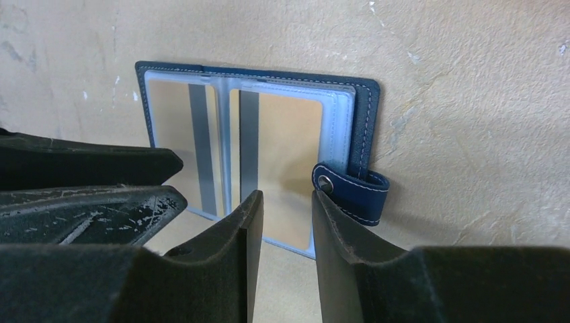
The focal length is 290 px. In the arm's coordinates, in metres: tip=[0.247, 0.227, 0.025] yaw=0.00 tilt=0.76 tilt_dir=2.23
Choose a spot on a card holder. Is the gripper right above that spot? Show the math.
Card holder: pixel (252, 124)
Spot straight below the gripper: (300, 187)
Gap right in the picture ≈ -0.029 m
Gap up in the picture ≈ 0.032 m
Picture right, in the arm's axes = (cos(yaw), sin(yaw)) = (cos(0.00), sin(0.00)) = (1.000, 0.000)
Picture up, in the arm's axes = (-sin(yaw), cos(yaw)) = (0.000, 1.000)
Move = gap right × picture right + gap up × picture up = -0.029 × (1.000, 0.000) + 0.032 × (0.000, 1.000) = (-0.029, 0.032) m
New position = tip + move = (0.247, 0.227) + (-0.029, 0.032) = (0.218, 0.259) m
Distance to move = √((-0.029)² + 0.032²) = 0.043 m
Lined up (within 0.02 m)? 0.043 ≥ 0.02, so no
